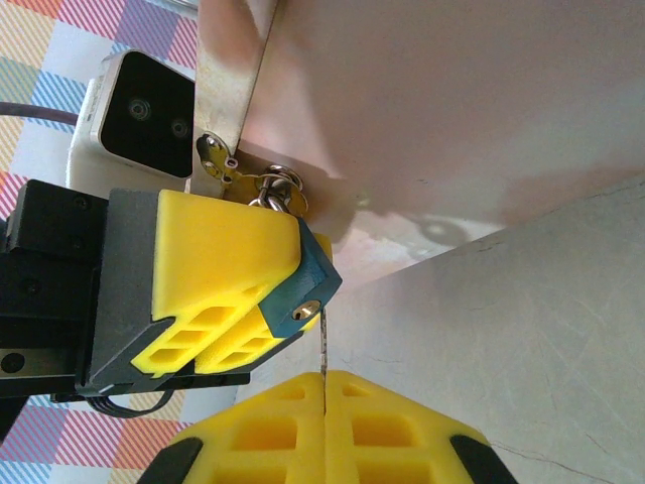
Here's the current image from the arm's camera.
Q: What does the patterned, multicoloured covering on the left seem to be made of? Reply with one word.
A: Fabric
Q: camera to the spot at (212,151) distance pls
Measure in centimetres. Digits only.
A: 11.2
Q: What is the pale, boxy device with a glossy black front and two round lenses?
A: A camera
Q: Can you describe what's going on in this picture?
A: A robot gripper with yellow, ribbed fingers holds a dark teal padlock near some metal fittings on a pale surface, with another pair of yellow fingers in the foreground and a camera beside a colourful checked cloth.
